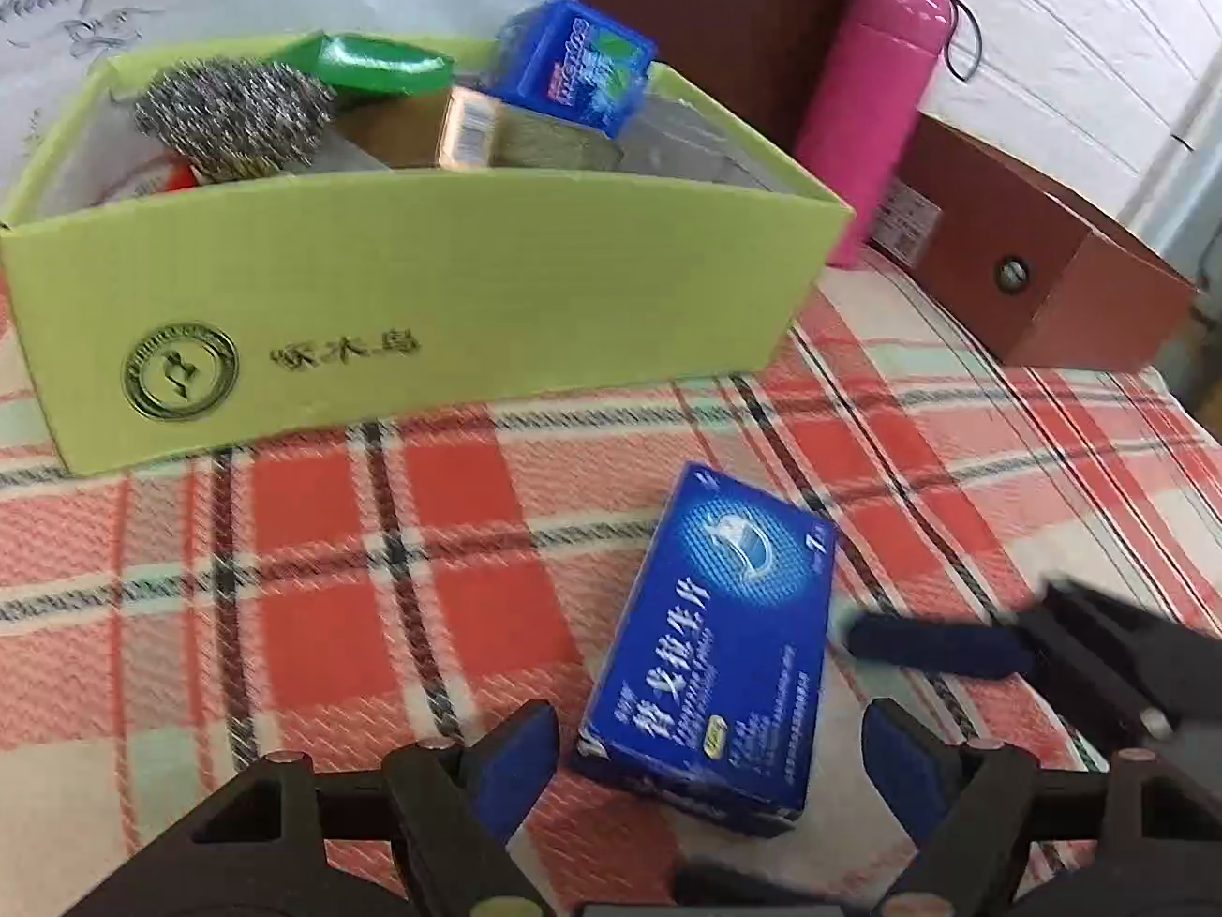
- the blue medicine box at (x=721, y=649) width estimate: 2 inches
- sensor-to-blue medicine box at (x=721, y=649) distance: 7 inches
